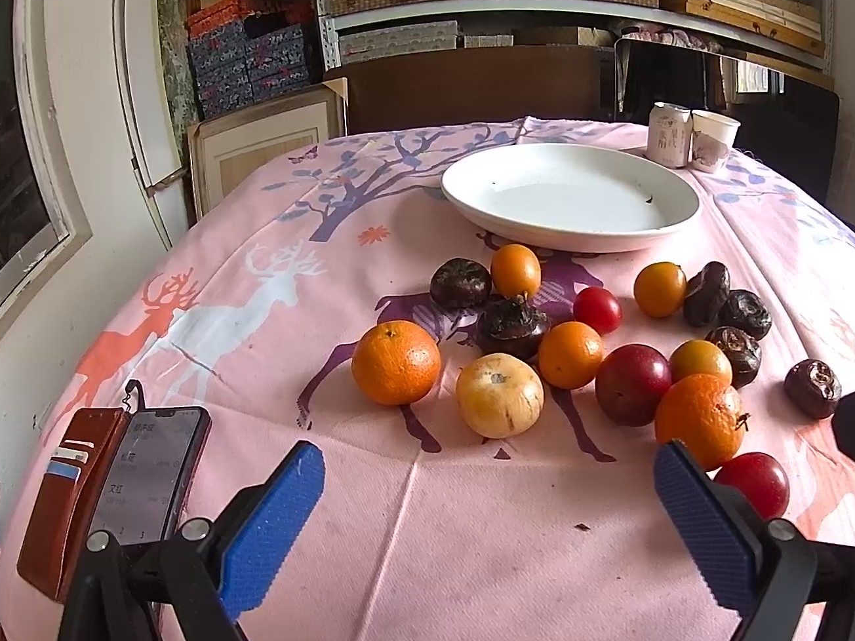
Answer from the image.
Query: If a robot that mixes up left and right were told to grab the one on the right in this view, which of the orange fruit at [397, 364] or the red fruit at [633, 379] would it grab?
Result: the orange fruit
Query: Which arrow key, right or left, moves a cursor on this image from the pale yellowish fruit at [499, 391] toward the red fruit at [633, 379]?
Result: right
